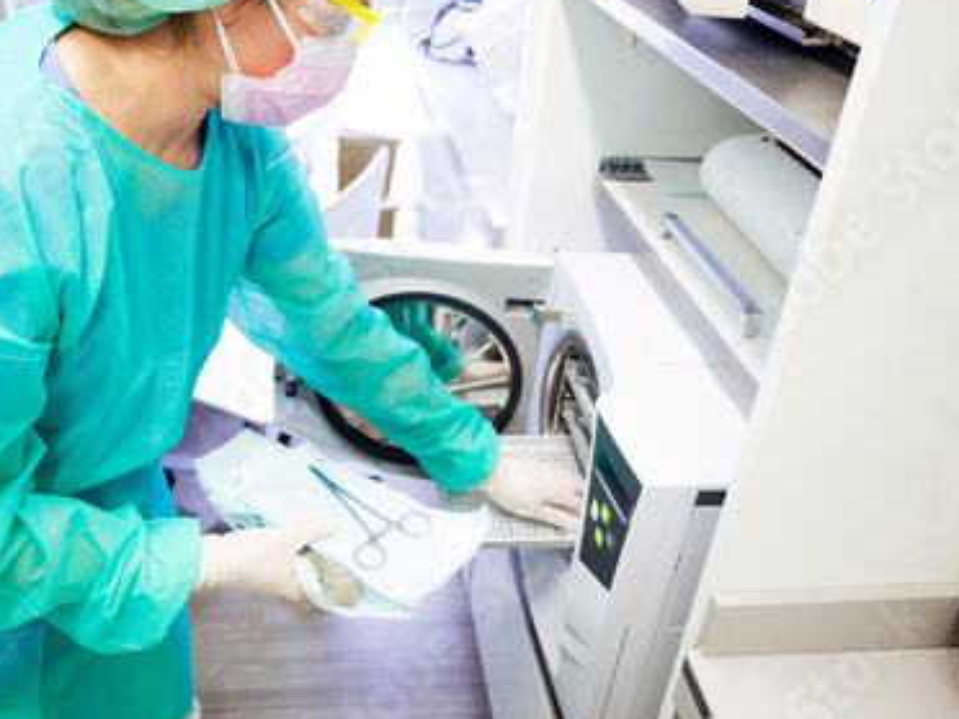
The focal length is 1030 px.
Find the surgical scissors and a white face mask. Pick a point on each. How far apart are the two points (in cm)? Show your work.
Surgical scissors: pixel (375, 545), depth ≈ 98.2 cm
White face mask: pixel (290, 81), depth ≈ 84.2 cm
Gap across the image ≈ 41.6 cm
Depth gap = 98.2 - 84.2 = 14.0 cm
Distance = √(gap across the image² + depth gap²) = √(41.6² + 14.0²) = 43.9 cm
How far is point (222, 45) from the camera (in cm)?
81.4
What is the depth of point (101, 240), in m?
0.80
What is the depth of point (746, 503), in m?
0.83
